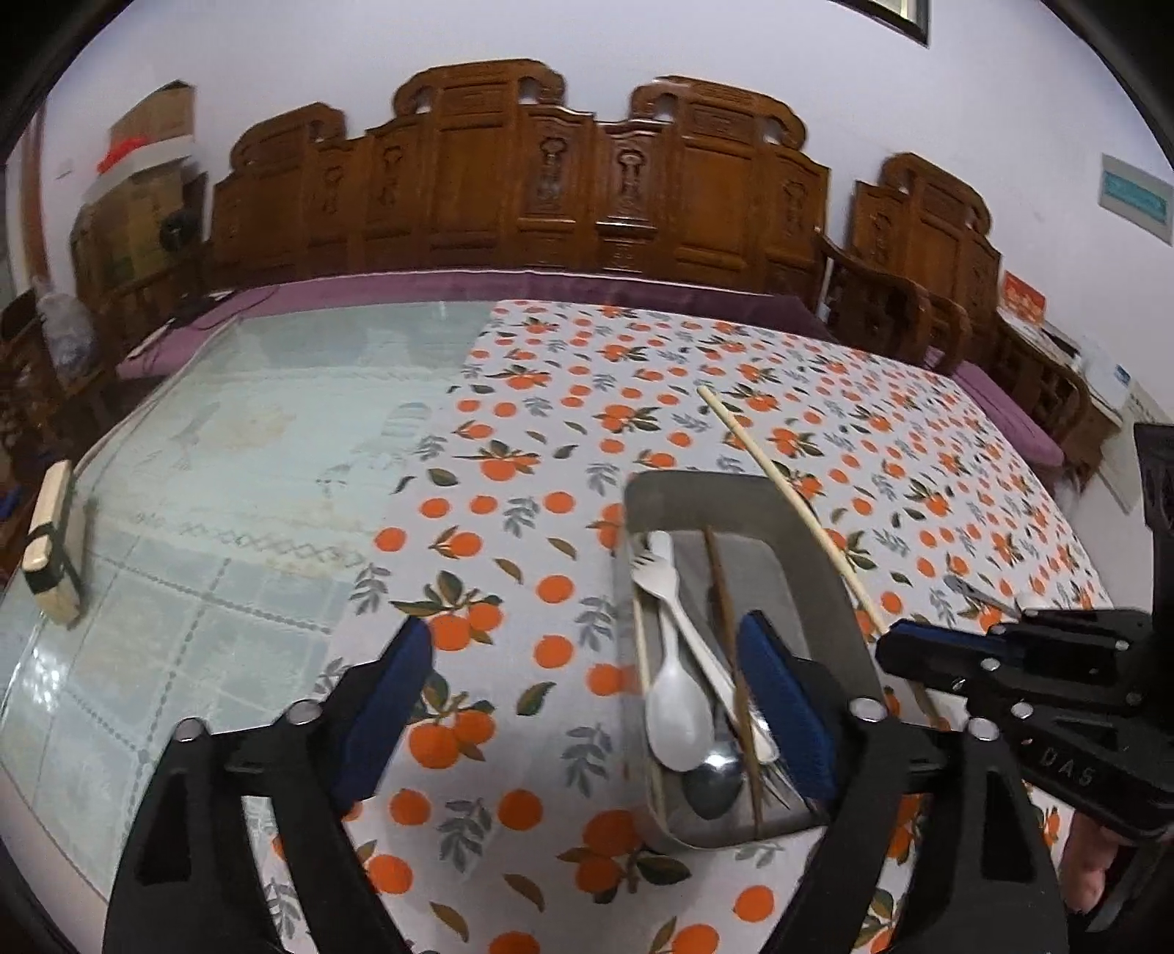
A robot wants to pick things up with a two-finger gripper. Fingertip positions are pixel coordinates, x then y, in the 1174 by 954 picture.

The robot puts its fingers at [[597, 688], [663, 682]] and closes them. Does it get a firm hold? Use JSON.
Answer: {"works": true}

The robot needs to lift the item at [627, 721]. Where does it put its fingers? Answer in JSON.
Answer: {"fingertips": [[599, 698], [660, 686]]}

